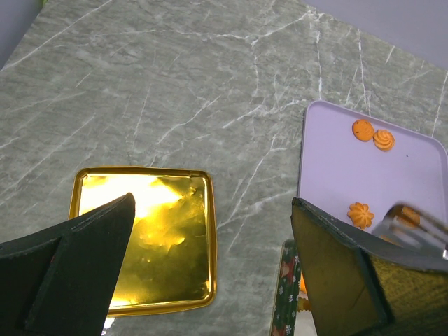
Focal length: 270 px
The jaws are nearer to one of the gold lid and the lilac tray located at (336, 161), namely the gold lid.
